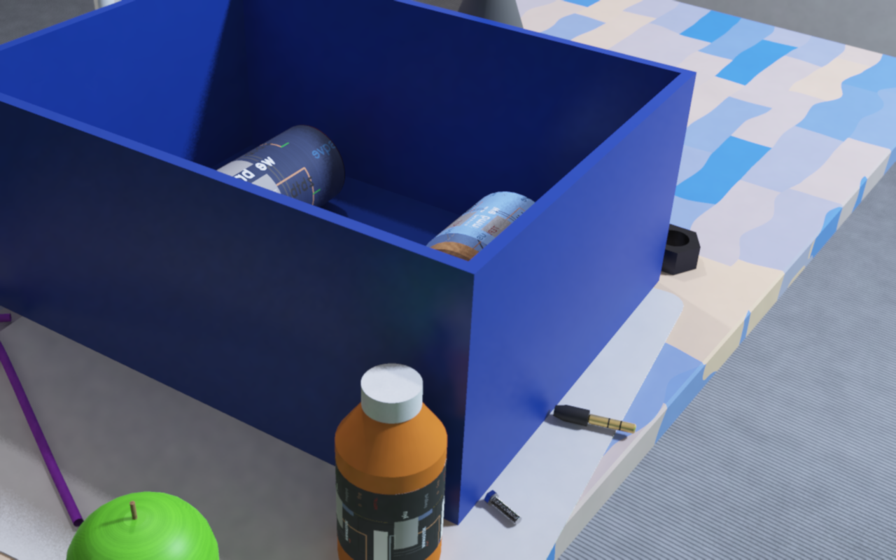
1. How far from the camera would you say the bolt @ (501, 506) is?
61.0 cm
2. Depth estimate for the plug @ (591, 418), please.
67.3 cm
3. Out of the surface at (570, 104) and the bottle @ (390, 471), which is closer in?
The bottle @ (390, 471)
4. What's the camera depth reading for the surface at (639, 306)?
79.1 cm
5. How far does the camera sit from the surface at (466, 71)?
81.5 cm
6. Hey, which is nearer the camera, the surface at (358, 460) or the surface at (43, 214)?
The surface at (358, 460)
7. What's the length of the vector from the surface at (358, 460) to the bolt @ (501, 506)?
12.1 cm
